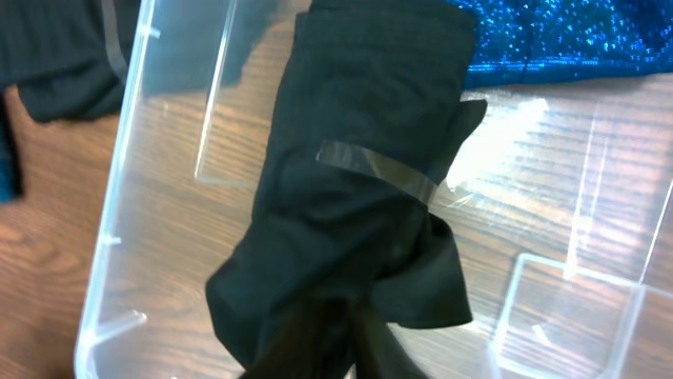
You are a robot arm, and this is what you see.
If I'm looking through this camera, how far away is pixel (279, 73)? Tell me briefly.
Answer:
The z-distance from the camera to pixel (279, 73) is 25 centimetres.
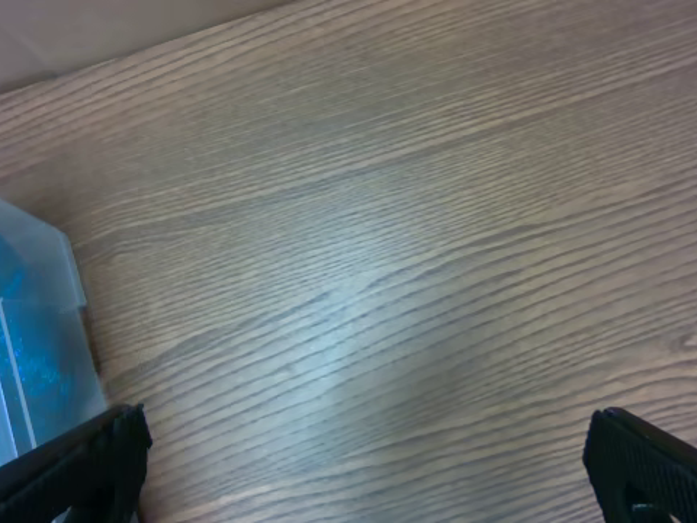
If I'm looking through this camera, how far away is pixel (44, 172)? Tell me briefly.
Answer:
The z-distance from the camera to pixel (44, 172) is 40 centimetres.
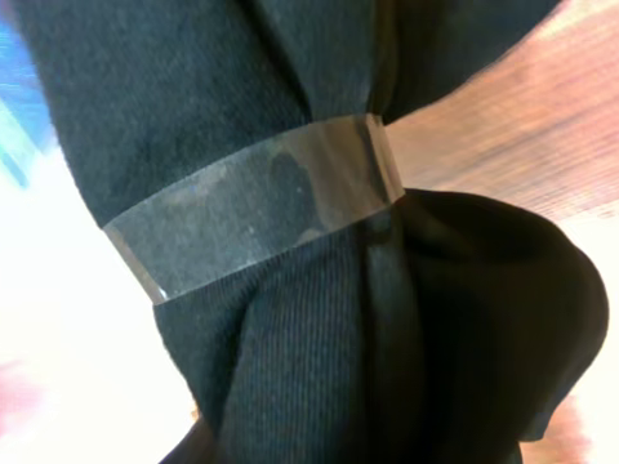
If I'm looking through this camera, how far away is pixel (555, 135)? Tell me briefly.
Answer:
The z-distance from the camera to pixel (555, 135) is 22 centimetres.
